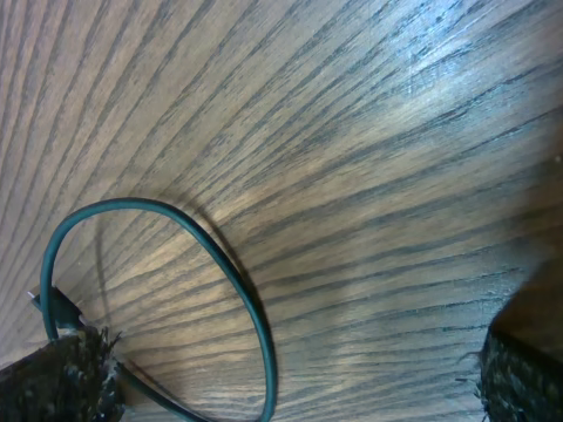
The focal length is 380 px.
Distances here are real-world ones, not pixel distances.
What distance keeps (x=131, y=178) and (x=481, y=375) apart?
0.427 feet

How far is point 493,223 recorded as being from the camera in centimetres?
8.2

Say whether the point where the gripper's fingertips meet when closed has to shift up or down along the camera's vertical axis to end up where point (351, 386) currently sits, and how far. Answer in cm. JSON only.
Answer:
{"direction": "down", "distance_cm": 2.4}

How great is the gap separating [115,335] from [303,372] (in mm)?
116

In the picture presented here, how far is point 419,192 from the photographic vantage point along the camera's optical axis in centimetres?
8.9

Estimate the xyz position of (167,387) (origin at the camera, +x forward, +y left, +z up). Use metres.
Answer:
(0.195, 0.057, -0.089)

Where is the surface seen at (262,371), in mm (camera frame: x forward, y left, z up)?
(148, 7, -62)

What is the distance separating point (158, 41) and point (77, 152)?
2.71 inches

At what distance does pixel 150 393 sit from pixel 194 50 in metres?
0.177

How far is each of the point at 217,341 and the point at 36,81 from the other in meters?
0.126

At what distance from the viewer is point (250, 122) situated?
4.22 inches

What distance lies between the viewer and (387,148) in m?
0.089

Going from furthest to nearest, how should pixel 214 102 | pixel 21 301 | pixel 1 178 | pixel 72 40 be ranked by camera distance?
pixel 21 301 > pixel 1 178 > pixel 72 40 > pixel 214 102

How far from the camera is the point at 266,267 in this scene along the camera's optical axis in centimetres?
12.5

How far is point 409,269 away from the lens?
0.098m

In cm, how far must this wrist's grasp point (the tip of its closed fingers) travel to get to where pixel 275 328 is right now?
4.1

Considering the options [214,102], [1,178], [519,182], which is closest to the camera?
[519,182]

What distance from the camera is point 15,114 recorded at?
0.172m

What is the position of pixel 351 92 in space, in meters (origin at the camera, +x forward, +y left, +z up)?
(0.089, -0.017, 0.028)

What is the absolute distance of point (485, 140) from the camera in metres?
0.077

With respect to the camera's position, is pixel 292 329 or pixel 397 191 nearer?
pixel 397 191

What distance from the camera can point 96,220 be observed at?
0.169 m

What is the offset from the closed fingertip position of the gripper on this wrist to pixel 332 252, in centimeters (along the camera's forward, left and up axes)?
(1.4, -1.0, 2.3)

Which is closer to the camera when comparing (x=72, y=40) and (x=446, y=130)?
(x=446, y=130)

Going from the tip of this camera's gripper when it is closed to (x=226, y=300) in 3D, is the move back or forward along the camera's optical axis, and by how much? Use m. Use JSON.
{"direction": "forward", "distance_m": 0.047}

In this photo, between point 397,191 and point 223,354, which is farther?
point 223,354

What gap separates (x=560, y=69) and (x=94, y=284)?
202 millimetres
